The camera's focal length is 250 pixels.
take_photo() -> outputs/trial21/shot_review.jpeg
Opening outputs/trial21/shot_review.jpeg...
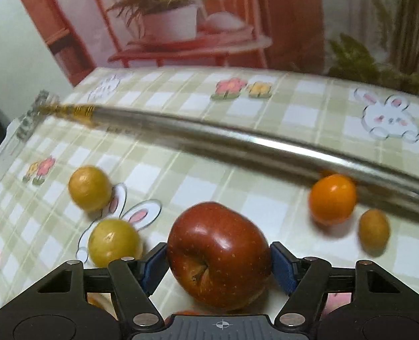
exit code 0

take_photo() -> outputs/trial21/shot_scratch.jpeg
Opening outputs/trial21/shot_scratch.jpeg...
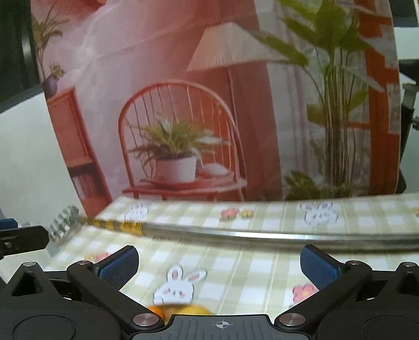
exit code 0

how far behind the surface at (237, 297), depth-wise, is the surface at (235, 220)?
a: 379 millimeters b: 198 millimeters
b
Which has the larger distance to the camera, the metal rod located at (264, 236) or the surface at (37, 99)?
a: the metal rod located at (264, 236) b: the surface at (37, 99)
b
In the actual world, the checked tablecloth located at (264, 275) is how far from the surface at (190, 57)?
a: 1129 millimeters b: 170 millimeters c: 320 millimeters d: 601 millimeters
d
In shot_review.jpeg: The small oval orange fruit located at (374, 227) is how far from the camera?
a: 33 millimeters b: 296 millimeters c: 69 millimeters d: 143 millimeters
d
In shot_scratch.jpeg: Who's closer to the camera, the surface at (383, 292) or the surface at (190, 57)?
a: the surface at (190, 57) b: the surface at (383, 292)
b
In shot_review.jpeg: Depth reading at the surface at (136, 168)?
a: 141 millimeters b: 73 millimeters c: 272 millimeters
c
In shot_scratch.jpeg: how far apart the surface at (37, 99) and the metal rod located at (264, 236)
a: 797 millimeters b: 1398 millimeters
b
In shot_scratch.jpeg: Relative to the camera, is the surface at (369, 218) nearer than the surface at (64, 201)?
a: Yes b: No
a
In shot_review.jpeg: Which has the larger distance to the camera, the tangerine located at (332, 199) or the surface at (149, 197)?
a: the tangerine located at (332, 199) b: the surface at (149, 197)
b
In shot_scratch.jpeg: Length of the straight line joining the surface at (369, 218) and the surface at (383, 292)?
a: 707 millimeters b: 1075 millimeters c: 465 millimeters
c
